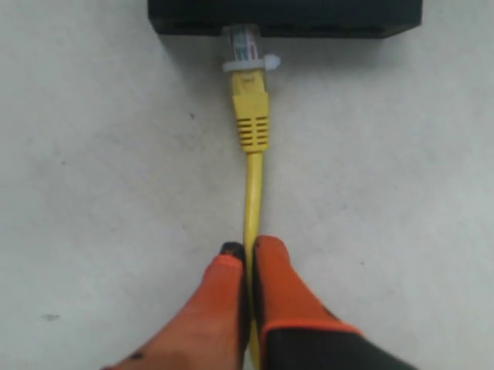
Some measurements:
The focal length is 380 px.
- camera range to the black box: 11.2 centimetres
